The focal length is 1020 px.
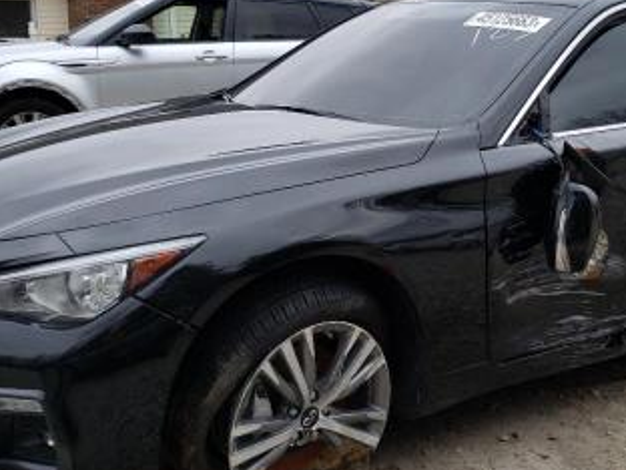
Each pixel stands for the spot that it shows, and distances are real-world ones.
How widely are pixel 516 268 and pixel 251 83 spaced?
1.70 meters

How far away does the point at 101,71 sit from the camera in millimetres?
9447

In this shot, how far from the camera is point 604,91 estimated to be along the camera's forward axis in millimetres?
3716

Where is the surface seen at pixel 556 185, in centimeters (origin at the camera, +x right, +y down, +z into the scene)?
(83, -17, 342)

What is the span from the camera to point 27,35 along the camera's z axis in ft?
61.6

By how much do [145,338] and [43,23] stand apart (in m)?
17.1

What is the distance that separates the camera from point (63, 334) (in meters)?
2.66

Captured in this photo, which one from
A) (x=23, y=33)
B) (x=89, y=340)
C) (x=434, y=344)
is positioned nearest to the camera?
(x=89, y=340)

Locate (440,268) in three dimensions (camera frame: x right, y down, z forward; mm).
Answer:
(404, 105, 3192)

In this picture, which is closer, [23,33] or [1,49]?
[1,49]

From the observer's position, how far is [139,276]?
2.72 meters

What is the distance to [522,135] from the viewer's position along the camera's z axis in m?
3.43

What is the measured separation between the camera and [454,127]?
3.41 meters

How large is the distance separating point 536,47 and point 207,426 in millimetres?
1806

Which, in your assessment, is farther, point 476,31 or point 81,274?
point 476,31

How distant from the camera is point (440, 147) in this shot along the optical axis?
3.30 meters

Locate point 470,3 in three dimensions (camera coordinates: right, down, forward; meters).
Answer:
(0.65, -0.96, 4.18)

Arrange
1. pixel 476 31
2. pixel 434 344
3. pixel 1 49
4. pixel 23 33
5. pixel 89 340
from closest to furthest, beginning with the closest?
pixel 89 340, pixel 434 344, pixel 476 31, pixel 1 49, pixel 23 33

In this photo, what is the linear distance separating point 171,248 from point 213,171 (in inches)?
14.6

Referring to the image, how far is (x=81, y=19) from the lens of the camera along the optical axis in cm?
1865

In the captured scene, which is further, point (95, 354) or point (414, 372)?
point (414, 372)

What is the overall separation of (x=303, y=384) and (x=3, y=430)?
0.83 metres

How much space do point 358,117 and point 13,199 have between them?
4.11 ft
